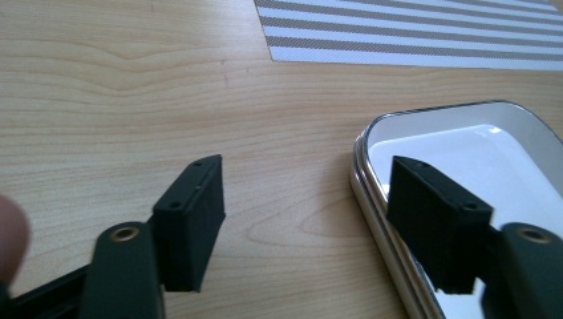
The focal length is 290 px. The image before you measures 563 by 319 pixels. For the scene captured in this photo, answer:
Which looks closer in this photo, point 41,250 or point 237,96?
point 41,250

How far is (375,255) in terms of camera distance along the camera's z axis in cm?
15.2

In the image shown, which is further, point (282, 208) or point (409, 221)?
point (282, 208)

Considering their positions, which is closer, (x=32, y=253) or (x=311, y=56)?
(x=32, y=253)

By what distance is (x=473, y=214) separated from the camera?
6.8 centimetres

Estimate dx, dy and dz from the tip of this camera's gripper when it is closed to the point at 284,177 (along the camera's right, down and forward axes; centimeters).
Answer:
(-0.8, 0.2, 4.8)

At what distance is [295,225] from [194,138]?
0.072 m

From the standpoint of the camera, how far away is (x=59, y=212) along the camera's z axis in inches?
4.88

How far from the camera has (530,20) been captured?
359 mm

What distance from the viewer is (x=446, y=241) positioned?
73 mm

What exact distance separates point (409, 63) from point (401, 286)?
0.190 m

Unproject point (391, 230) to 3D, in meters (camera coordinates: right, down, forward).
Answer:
(0.051, 0.033, 0.133)

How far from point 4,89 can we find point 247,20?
153 millimetres

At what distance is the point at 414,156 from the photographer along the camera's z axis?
18.8cm

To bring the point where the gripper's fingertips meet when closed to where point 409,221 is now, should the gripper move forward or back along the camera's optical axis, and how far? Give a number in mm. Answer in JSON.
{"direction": "back", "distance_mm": 24}

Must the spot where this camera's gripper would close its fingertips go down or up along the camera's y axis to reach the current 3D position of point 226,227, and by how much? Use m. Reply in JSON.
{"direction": "down", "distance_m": 0.025}

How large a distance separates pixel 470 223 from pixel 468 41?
29.9 centimetres

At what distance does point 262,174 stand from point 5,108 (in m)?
0.130

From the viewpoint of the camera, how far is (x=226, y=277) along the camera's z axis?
0.423ft

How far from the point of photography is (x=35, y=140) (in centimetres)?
13.6

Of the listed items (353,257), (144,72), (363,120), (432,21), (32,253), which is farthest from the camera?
(432,21)

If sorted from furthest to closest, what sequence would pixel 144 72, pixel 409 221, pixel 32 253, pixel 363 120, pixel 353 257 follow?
pixel 363 120, pixel 144 72, pixel 353 257, pixel 32 253, pixel 409 221

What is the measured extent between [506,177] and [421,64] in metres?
0.114

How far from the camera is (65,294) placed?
6.1 cm

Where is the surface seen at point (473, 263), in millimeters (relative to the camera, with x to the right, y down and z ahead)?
(48, 26, 72)

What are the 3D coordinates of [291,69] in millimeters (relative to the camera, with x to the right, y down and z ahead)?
(7, -64, 205)

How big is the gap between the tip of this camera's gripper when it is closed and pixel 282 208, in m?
0.043
